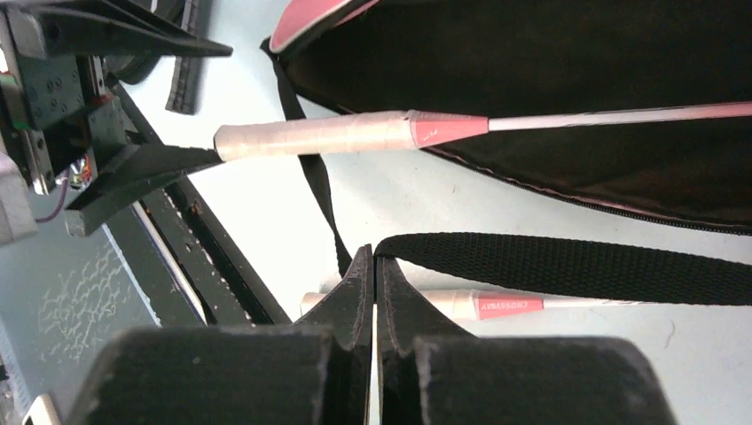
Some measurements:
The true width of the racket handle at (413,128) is 2.4 cm.
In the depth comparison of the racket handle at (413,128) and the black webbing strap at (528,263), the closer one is the black webbing strap.
